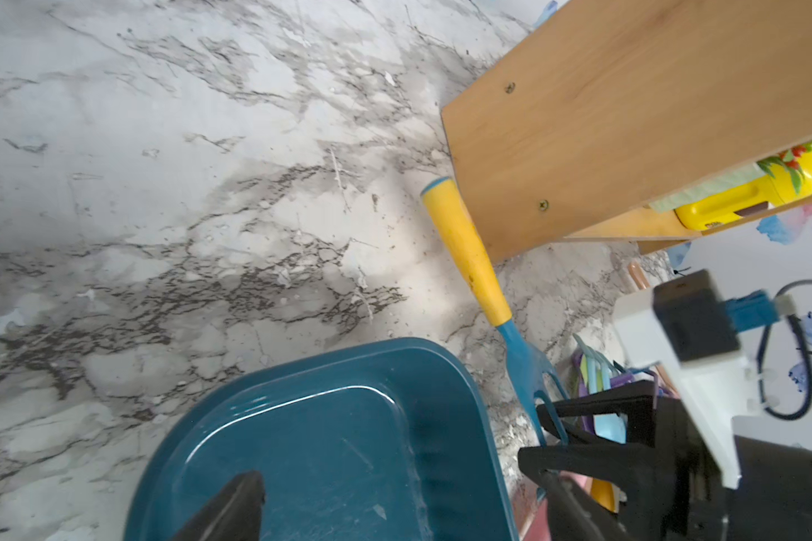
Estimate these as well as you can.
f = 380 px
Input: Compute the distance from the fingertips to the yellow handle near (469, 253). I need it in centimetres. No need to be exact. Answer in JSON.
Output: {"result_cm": 18}
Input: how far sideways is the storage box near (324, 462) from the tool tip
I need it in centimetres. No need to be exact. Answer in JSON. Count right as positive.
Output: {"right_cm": -4}
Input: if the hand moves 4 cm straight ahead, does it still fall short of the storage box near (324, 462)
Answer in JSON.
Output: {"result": true}
